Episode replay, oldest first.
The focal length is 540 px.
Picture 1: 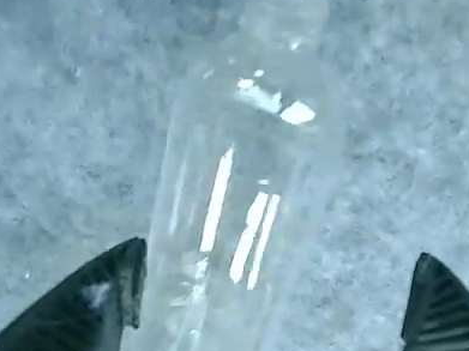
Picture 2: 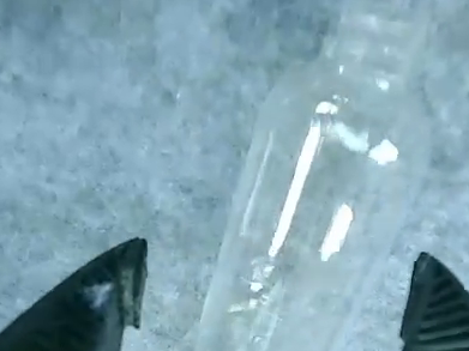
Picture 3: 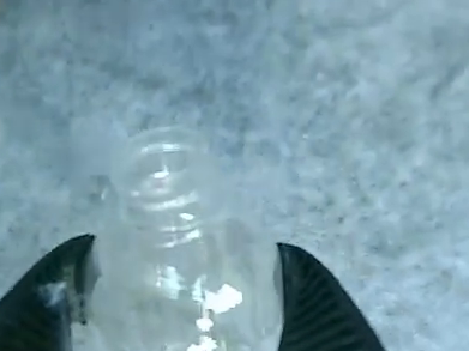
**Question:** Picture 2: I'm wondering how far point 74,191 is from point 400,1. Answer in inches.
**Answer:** I get 4 inches.

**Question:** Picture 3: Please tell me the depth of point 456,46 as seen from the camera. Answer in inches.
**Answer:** I'd estimate 5 inches.

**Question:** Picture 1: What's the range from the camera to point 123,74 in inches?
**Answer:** I'd estimate 6 inches.

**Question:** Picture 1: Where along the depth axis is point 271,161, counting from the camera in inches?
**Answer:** 6 inches.

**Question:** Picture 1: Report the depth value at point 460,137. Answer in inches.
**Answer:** 6 inches or so.

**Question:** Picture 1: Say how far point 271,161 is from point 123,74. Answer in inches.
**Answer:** Roughly 2 inches.

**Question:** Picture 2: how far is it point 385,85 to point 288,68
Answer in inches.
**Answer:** It's about 1 inch.

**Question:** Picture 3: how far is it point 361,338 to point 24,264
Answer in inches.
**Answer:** Estimated: 4 inches.

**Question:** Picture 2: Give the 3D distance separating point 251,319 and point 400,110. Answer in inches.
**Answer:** Best guess: 3 inches.

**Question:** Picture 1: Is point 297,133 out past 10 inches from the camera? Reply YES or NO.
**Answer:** NO

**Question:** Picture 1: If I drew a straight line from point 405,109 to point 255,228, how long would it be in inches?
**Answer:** About 2 inches, straight-line.

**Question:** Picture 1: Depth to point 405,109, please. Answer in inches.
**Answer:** Its depth is about 6 inches.

